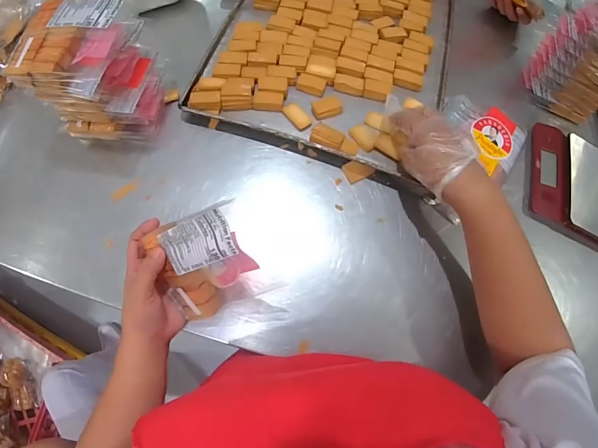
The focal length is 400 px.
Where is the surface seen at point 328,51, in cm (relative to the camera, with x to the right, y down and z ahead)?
(4.4, -23.6, 50.0)

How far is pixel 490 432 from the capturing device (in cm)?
21.6

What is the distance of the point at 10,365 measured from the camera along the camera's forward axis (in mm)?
896

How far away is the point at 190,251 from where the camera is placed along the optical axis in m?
0.35

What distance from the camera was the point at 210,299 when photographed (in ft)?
1.27

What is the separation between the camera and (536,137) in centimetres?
49.7

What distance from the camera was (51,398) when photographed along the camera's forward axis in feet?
2.32

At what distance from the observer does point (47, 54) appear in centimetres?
30.4

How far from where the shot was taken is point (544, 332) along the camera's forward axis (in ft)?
1.06

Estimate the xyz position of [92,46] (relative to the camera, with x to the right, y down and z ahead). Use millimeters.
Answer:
(-201, -187, 329)

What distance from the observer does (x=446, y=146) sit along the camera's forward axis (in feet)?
1.25

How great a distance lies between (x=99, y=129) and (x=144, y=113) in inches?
2.55

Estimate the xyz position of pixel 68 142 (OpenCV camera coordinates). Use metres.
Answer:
(-0.323, -0.126, 0.485)
